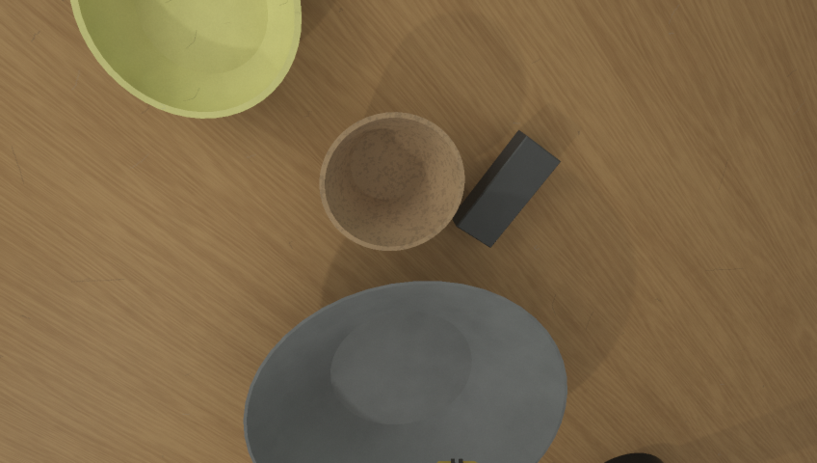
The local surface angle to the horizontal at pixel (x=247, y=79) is 47°.
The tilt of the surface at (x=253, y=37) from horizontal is 0°.
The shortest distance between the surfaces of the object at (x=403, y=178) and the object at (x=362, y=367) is 19 millimeters.
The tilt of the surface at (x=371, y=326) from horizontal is 1°.
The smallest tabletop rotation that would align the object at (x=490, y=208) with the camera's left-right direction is 54°.
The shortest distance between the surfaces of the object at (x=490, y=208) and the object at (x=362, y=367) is 36 millimeters.
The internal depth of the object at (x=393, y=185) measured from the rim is 37 millimeters.
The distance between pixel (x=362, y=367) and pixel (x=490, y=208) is 153 millimeters.
